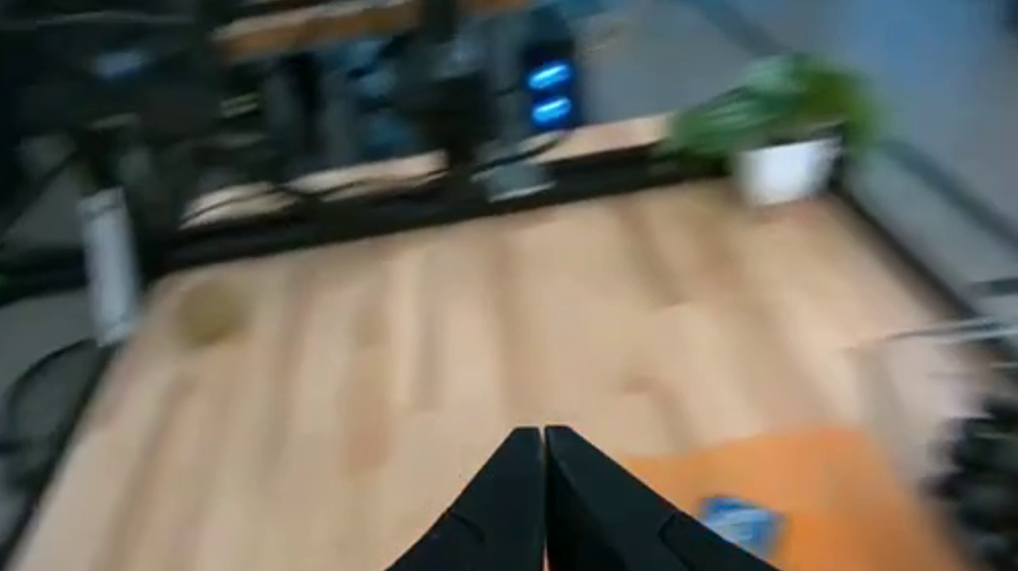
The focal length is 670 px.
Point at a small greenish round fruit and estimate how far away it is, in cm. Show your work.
Position in the image: (209, 310)
Edge pixels: (179, 327), (239, 297)
Span in the image = √((239 - 179)² + (327 - 297)²) = 67 px
Physical span ≈ 6.1 cm
Depth = focal length × physical span / span in the image = 670 × 6.1 / 67 = 61.0 cm
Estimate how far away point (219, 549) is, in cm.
45.4
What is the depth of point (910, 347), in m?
0.51
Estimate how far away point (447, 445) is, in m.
0.50
